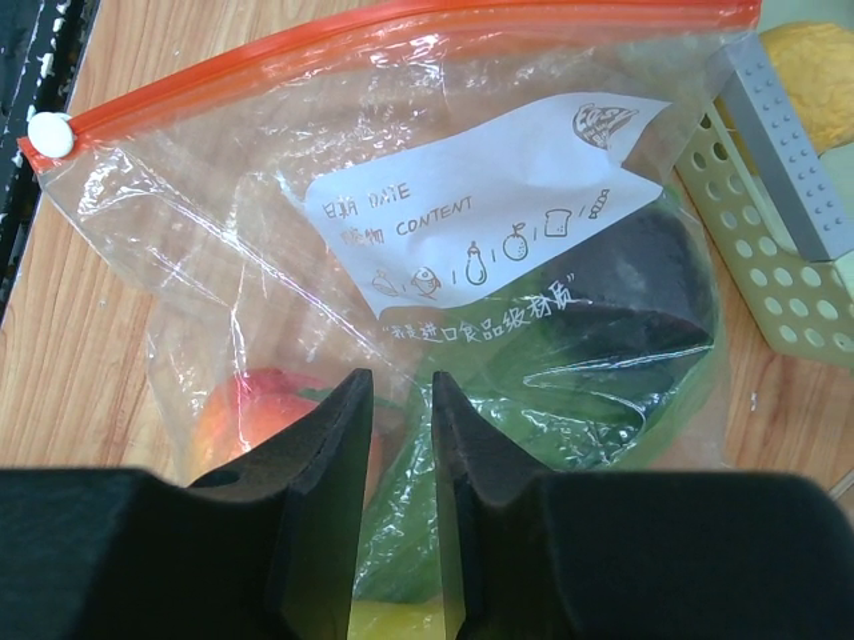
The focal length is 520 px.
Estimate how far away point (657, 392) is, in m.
0.182
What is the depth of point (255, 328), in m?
0.238
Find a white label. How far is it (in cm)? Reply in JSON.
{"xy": [437, 223], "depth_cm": 15.3}
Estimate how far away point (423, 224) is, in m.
0.153
